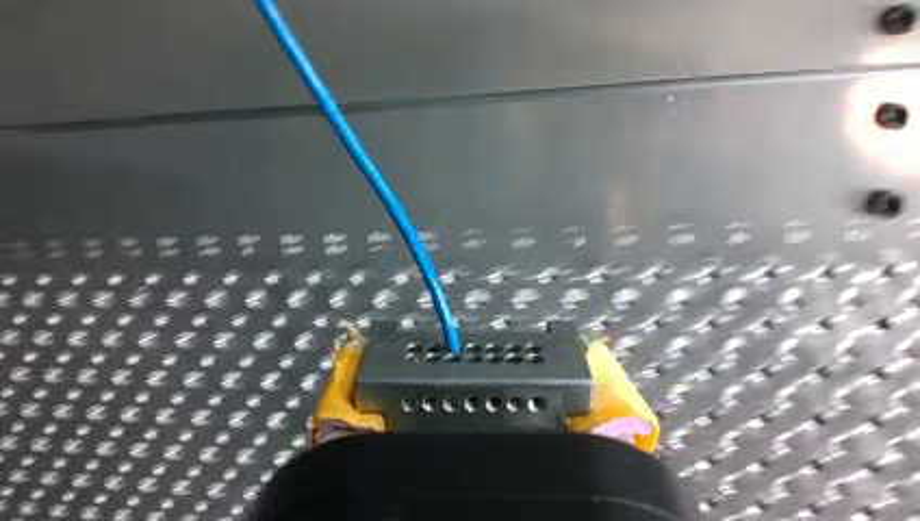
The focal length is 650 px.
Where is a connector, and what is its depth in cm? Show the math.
Position in the image: (474, 365)
Endpoints: (356, 376), (591, 376)
Span in pixels = 591 - 356 = 235 px
Real span ≈ 4.1 cm
Distance = focal length × real span / span in pixels = 650 × 4.1 / 235 = 11.3 cm
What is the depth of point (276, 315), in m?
0.293
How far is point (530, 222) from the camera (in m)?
0.257
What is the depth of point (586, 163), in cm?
24.6
